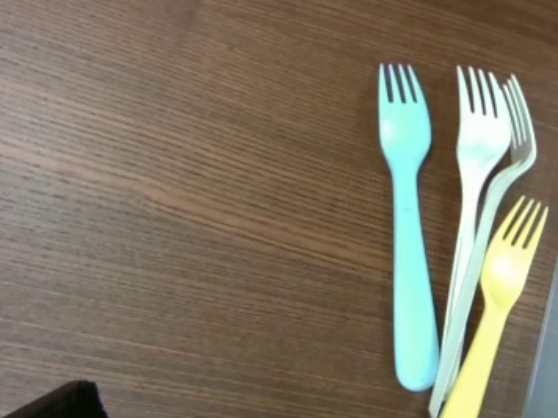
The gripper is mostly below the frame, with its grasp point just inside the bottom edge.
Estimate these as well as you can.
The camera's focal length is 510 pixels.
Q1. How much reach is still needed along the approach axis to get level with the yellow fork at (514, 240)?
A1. Approximately 15.9 cm

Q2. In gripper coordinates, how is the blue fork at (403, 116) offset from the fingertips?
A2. 2.7 cm to the right; 1.3 cm up; 17.0 cm forward

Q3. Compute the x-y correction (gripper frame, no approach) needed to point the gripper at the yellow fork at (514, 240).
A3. 8.5 cm to the right; 4.8 cm down

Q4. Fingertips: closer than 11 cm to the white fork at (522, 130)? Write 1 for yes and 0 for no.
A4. 0

